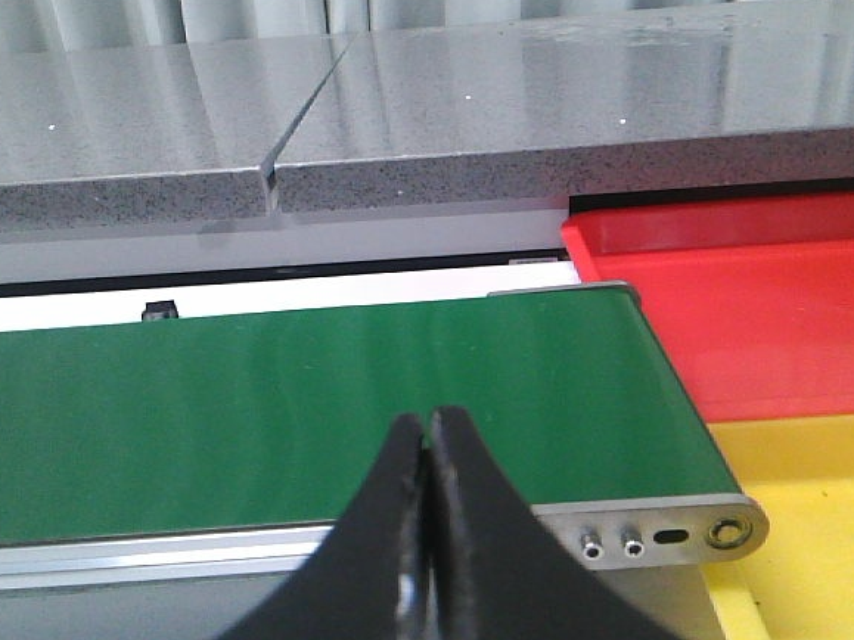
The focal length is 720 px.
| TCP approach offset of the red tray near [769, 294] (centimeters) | 36.0 |
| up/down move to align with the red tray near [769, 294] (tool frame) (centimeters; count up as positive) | -11.7 |
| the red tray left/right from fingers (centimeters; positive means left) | -22.8 |
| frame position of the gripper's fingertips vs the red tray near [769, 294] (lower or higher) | lower |
